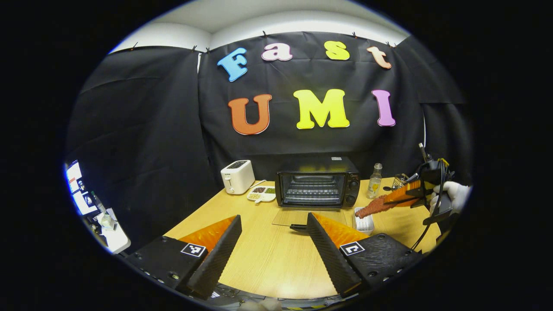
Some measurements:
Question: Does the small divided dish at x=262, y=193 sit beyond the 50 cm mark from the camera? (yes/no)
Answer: yes

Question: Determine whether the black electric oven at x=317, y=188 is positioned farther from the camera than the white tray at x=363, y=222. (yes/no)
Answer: yes

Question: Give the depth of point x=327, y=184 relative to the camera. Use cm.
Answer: 65.0 cm

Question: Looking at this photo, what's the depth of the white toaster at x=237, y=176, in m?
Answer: 0.704 m

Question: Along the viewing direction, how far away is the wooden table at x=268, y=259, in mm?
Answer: 304 mm

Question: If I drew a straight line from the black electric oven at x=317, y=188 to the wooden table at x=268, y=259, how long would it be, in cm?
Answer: 43.4 cm

